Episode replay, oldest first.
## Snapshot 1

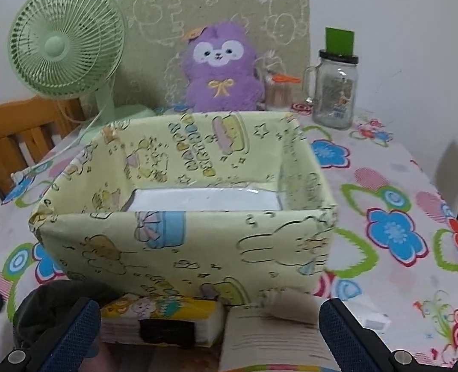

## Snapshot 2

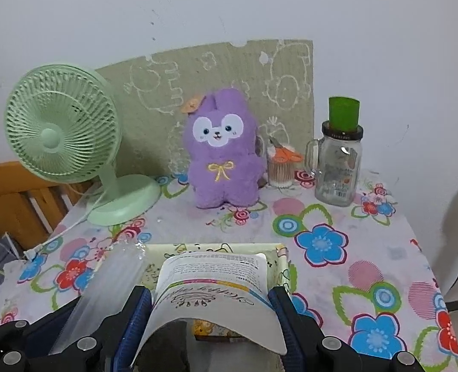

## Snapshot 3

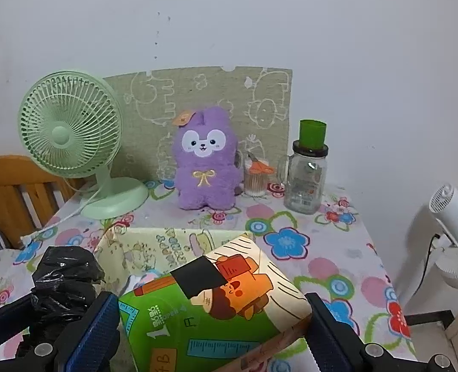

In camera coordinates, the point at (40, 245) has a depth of 17 inches.
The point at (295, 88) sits 22 inches from the camera.
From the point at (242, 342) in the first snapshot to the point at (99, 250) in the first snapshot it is 4 inches.
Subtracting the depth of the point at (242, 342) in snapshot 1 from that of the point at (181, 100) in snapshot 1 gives 18 inches.
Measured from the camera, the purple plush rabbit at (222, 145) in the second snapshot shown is 18 inches away.
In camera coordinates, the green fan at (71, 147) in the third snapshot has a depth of 16 inches.
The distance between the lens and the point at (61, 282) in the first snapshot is 6 inches.
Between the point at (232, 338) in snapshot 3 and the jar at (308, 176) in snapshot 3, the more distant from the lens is the jar at (308, 176) in snapshot 3.
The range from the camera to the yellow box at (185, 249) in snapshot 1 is 6 inches.
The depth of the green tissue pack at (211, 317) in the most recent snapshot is 4 inches.
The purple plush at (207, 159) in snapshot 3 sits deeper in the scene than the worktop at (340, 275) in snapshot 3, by 6 inches.
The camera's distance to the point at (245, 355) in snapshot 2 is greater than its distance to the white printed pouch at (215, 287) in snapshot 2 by 5 inches.
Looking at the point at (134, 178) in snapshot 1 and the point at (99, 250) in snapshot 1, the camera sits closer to the point at (99, 250) in snapshot 1.
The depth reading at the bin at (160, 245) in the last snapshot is 13 inches.
